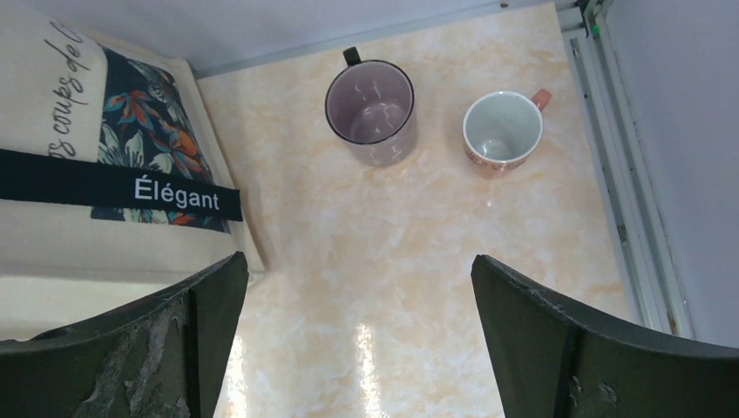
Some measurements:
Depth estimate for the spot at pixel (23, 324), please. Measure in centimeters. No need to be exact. 33 centimeters
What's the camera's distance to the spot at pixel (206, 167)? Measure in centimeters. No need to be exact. 43 centimeters
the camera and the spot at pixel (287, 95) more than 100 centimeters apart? nope
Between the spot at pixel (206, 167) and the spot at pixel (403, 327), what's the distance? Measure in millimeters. 282 millimeters
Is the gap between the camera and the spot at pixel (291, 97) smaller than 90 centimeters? yep
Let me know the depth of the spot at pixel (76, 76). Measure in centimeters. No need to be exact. 31 centimeters
